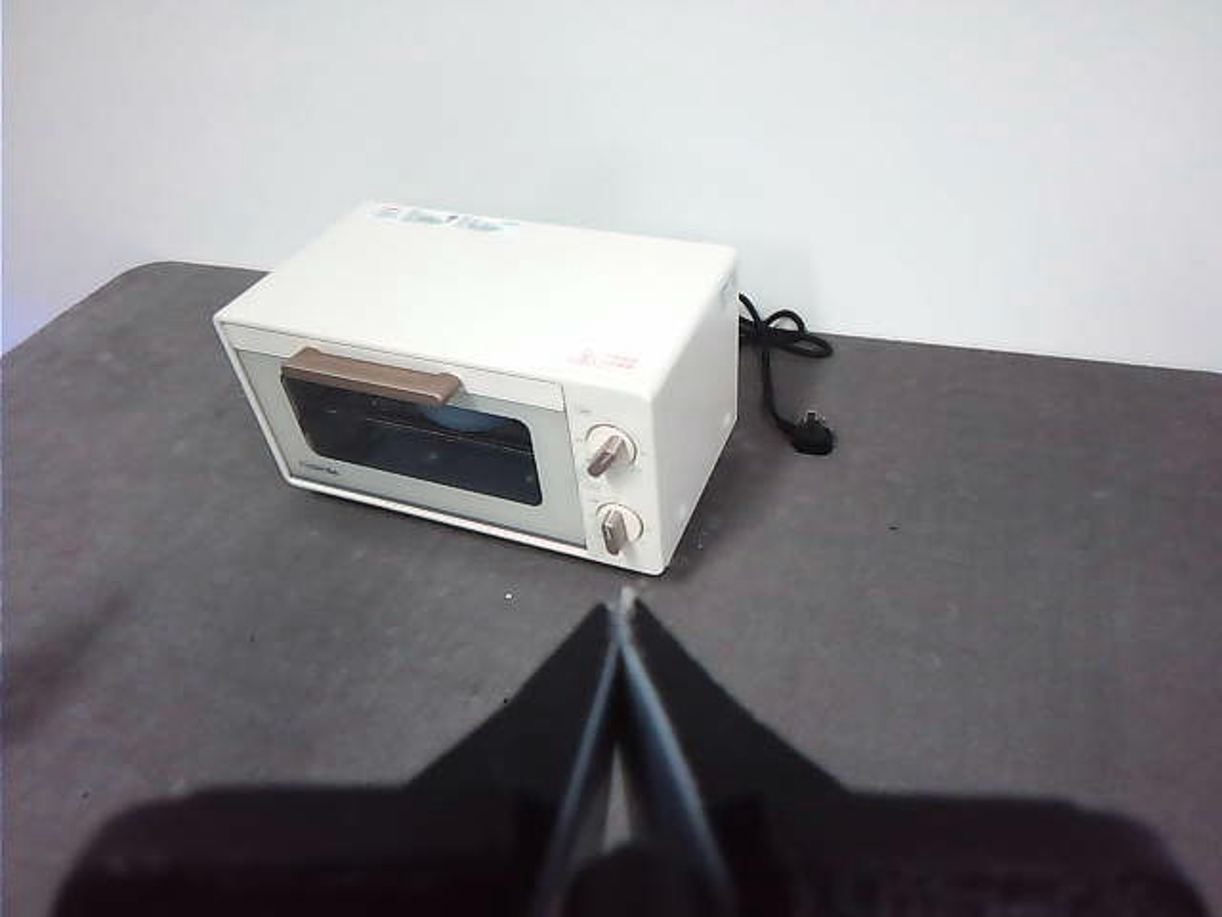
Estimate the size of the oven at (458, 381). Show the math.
Actual size ≈ 42.0 cm
Edge pixels: (225, 352), (735, 416)
Size in pixels = sqrt((735 - 225)^2 + (416 - 352)^2) = 514 px
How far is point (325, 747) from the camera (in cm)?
59.9
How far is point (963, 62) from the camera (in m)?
0.741
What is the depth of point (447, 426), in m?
0.655
